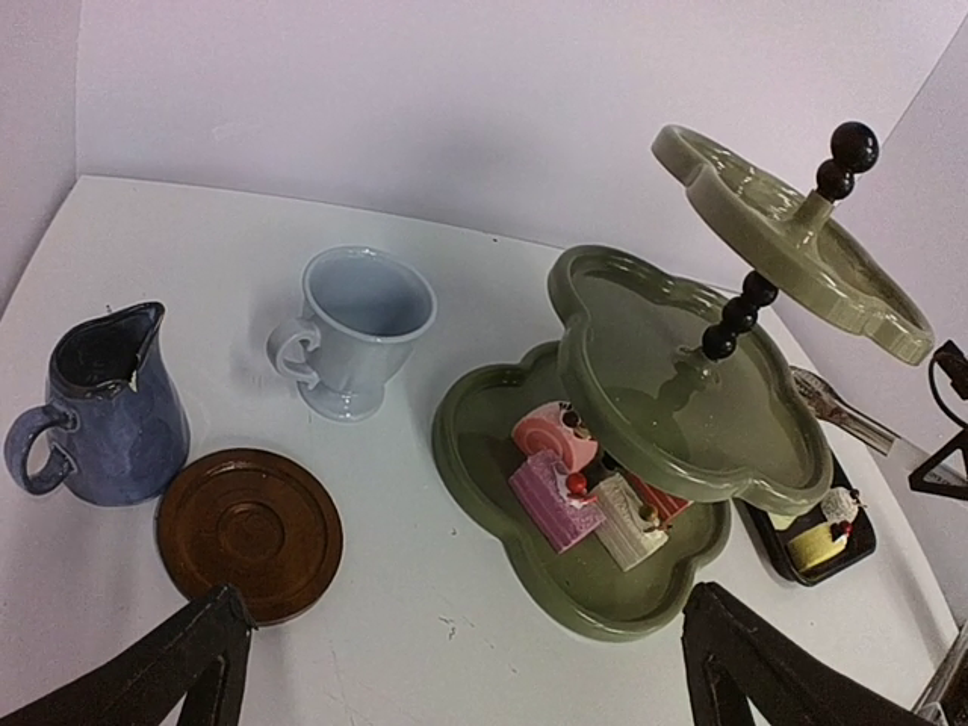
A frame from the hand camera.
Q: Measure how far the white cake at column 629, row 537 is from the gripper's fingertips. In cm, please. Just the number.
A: 28.2
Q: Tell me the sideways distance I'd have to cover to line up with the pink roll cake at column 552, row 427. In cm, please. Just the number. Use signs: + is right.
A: 5.9
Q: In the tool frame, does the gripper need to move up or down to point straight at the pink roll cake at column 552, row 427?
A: down
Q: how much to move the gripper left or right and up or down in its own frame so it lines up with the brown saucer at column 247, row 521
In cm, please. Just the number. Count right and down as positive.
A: -13.0, 11.5
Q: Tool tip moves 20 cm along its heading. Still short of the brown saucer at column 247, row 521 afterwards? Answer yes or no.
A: no
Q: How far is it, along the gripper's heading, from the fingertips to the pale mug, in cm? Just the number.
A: 27.1
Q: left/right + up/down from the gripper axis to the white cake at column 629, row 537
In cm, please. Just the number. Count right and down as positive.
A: 11.4, 17.5
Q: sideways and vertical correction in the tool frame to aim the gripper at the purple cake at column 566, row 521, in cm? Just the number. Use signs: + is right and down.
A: 6.4, 15.3
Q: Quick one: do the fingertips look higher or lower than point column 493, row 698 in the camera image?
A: higher
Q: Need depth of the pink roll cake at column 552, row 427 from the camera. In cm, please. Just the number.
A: 36.4
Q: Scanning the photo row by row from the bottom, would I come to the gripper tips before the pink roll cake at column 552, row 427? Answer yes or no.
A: yes
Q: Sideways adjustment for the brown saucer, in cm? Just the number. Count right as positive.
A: -13.0
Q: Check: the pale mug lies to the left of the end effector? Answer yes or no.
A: yes
